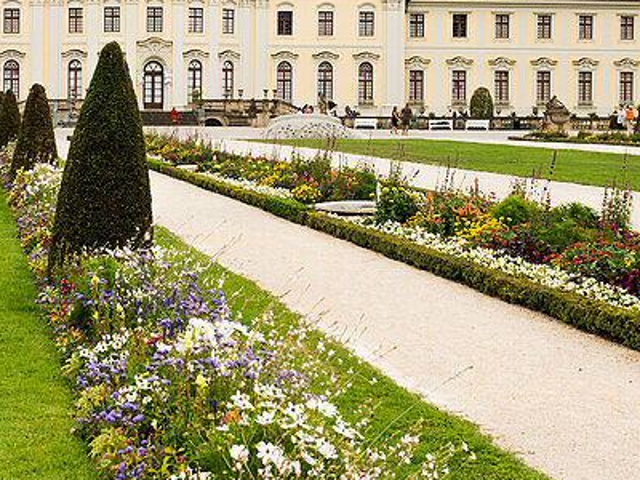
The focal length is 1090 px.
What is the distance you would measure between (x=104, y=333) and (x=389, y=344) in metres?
2.17

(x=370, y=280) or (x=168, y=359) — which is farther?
(x=370, y=280)

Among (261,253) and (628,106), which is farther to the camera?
(628,106)

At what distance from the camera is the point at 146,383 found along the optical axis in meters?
5.22

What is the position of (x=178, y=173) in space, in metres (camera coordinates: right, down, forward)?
(-2.88, -1.35, 21.95)

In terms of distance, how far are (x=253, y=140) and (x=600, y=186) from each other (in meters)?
17.0

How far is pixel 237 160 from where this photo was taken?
839 inches

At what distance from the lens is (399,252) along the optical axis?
11796 millimetres

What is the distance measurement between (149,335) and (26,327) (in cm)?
232

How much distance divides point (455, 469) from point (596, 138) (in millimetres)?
34055

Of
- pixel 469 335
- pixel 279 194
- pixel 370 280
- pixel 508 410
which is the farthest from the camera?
pixel 279 194

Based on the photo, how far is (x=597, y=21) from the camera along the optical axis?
60141mm

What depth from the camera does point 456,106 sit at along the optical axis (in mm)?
58965

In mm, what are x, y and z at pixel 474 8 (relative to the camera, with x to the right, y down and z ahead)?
(7772, -11999, 58797)

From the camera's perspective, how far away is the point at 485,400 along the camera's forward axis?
6.74 meters

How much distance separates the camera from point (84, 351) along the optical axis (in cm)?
664

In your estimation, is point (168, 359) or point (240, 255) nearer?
point (168, 359)

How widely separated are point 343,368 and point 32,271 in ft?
14.4

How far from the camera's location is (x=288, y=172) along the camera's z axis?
58.6ft

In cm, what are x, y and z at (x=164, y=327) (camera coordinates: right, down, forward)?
(-93, 52, 639)

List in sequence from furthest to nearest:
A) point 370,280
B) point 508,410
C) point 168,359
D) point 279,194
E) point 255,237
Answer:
point 279,194 → point 255,237 → point 370,280 → point 508,410 → point 168,359

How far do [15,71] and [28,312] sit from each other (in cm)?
4681

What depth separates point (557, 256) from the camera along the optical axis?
10.5 m
